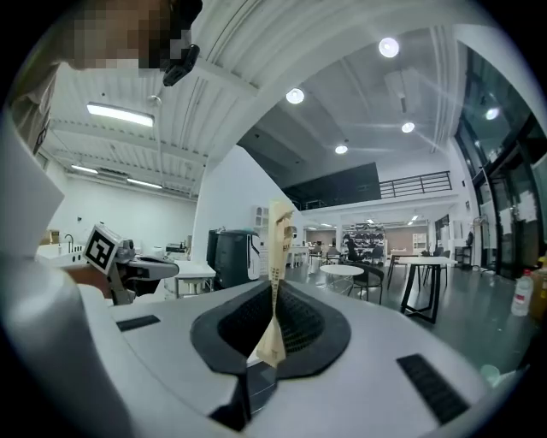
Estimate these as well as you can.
**Question:** Tell me the distance between the camera and pixel (x=157, y=216).
**Answer:** 12.7 ft

**Question:** Tell me the distance from the viewpoint to pixel (x=367, y=195).
**Answer:** 18.6 ft

**Question:** Pixel (x=189, y=275) vs pixel (x=362, y=253): is the first one nearer the camera? Reply YES or NO.
**Answer:** YES

**Question:** Find the distance between pixel (x=189, y=275) and pixel (x=157, y=216).
**Answer:** 14.6 ft

